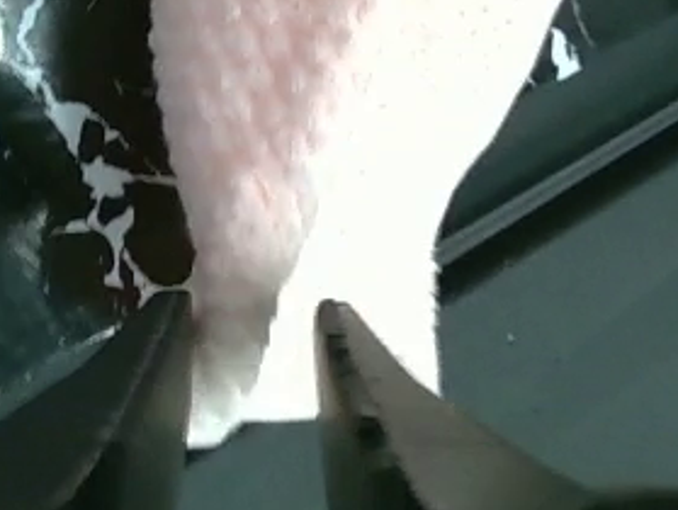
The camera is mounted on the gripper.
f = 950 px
the spot at pixel column 309, row 326 range from camera = 0.167 m
the spot at pixel column 603, row 30 range from camera = 0.234 m
the spot at pixel column 103, row 258 range from camera = 0.181 m
the spot at pixel column 300, row 501 range from camera = 0.229 m
the spot at pixel column 487, row 292 range from camera = 0.240 m
the spot at pixel column 40, row 217 range from camera = 0.171 m
the spot at pixel column 591, row 112 range from camera = 0.246 m
